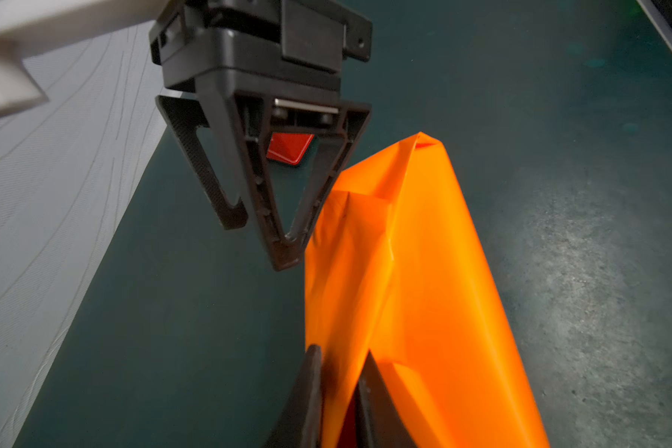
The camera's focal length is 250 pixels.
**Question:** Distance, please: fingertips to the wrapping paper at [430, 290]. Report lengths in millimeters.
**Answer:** 46 millimeters

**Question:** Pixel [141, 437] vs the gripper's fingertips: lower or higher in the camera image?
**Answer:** lower

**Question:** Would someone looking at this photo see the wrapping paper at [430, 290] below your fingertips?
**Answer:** no

